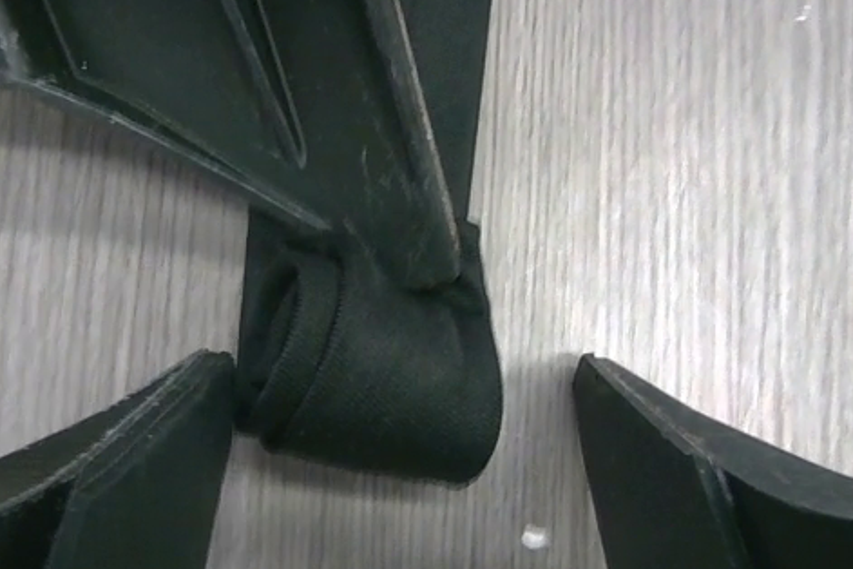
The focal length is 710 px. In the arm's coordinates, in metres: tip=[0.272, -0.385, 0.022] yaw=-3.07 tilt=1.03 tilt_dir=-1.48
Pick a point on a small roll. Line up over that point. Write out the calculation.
Small roll: at (366, 376)
Where the gripper would land: (405, 371)
Gap right in the image: about -0.006 m
Gap up in the image: about -0.002 m
Image right, in the arm's axes = (cos(yaw), sin(yaw)) = (cos(-3.07), sin(-3.07)) = (-0.997, -0.072)
Image up, in the arm's axes = (-sin(yaw), cos(yaw)) = (0.072, -0.997)
Move = gap right * image right + gap up * image up = -0.006 * (-0.997, -0.072) + (-0.002) * (0.072, -0.997) = (0.006, 0.002) m
Goal = tip + move = (0.272, -0.385) + (0.006, 0.002) = (0.278, -0.383) m
Length of the move = sqrt(0.006^2 + 0.002^2) = 0.006 m
Already lined up (within 0.02 m)? 0.006 < 0.02, so yes
